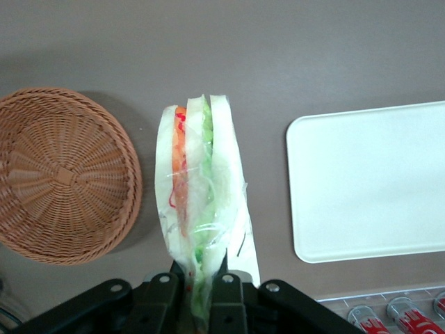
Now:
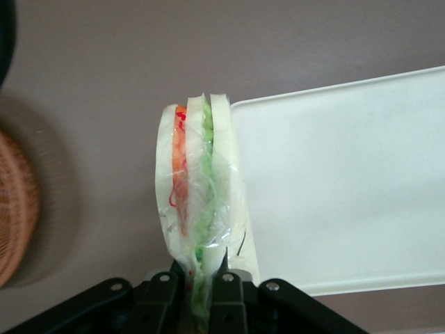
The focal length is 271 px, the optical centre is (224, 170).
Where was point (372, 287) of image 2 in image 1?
[385, 254]
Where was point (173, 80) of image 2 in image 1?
[253, 96]
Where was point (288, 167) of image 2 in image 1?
[333, 165]
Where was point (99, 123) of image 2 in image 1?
hidden
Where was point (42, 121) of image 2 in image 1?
[144, 120]
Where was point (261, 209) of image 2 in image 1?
[311, 195]
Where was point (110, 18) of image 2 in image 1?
[209, 45]
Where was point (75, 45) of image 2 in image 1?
[178, 63]
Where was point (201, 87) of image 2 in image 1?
[274, 103]
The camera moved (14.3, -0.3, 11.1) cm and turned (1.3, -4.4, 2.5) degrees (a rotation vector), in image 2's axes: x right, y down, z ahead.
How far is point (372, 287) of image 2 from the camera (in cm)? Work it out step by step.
Same point in image 1: (385, 254)
Lens distortion: small
Corrected for the turn = (385, 254) rotated by (-1.3, 4.4, -2.5) degrees = (420, 257)
Parallax in x = 420 − 372 = 48 px
Pixels from centre = 420 − 224 = 196 px
Depth = (focal length × move right − pixels from centre × move ahead) / parallax = (271 × 14.3 − 196 × 11.1) / 48 = (3875.3 − 2175.6) / 48 = 1699.7 / 48 = 35.4 cm
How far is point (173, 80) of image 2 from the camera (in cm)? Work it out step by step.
Same point in image 1: (253, 96)
Lens distortion: small
Corrected for the turn = (253, 96) rotated by (-1.3, 4.4, -2.5) degrees = (271, 100)
Parallax in x = 271 − 173 = 98 px
Pixels from centre = 271 − 224 = 47 px
Depth = (focal length × move right − pixels from centre × move ahead) / parallax = (271 × 14.3 − 47 × 11.1) / 98 = (3875.3 − 521.7) / 98 = 3353.6 / 98 = 34.2 cm
